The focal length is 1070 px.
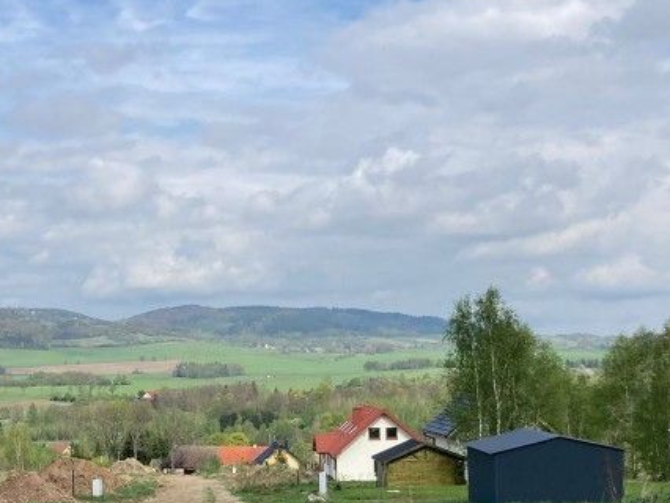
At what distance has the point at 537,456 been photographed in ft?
145

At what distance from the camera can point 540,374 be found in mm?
66786

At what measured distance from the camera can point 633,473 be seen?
6946 cm

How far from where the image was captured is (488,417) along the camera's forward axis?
210ft

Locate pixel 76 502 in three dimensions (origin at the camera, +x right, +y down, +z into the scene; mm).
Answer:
(-11477, 11111, 45996)

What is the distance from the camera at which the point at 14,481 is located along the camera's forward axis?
45.9 m

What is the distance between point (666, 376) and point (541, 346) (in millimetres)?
10223

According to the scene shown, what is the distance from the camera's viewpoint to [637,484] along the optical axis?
188 feet

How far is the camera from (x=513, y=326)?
6308 cm

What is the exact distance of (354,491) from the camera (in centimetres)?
5971

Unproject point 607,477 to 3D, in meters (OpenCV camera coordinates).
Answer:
(11.54, 9.59, 44.92)

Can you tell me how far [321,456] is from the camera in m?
78.2

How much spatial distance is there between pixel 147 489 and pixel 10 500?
1581 cm

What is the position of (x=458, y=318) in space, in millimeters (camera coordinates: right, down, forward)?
(7329, 4096, 64104)
